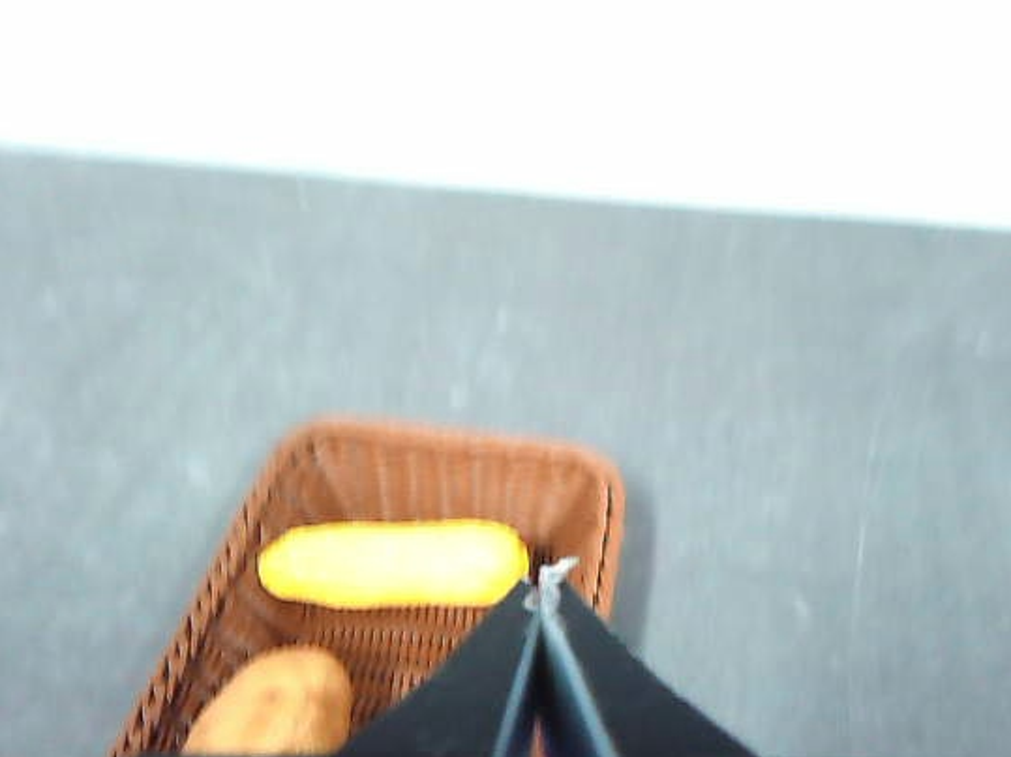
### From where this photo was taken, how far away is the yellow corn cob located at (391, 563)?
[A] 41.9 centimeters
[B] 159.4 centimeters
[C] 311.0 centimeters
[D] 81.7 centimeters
[A] 41.9 centimeters

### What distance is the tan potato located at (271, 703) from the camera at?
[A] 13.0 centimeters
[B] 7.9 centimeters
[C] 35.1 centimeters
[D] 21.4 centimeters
[C] 35.1 centimeters

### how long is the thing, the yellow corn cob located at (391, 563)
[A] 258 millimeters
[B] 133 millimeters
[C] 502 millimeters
[B] 133 millimeters

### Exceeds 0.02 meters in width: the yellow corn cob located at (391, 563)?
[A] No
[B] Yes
[B] Yes

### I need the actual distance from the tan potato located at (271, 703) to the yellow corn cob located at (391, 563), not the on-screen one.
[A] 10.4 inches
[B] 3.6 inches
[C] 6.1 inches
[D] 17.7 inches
[B] 3.6 inches

